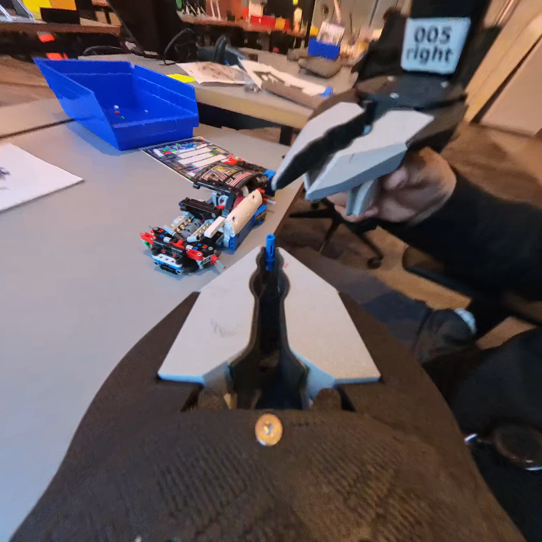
How much extra distance from the camera does the white sheet near 29,176 have compared with the half-built lego car near 205,225?

about 3.2 in

Please determine how far apart the small blue pin near 270,250 and the blue bin near 117,99 are.

about 31.9 in

How far back from the lens is the surface at 271,138?

about 31.2 in

